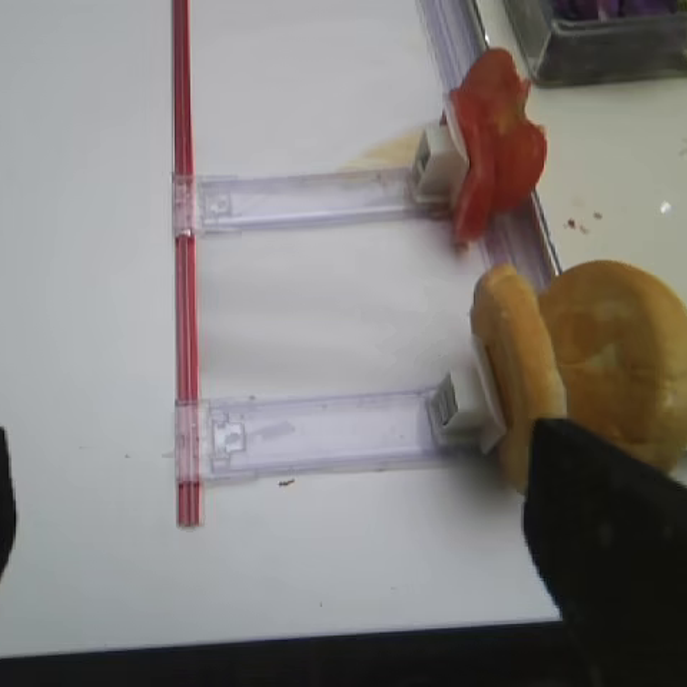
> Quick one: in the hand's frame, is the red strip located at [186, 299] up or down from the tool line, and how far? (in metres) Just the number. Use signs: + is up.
-0.06
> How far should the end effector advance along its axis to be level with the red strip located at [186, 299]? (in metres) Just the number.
0.24
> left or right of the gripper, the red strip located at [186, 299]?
left
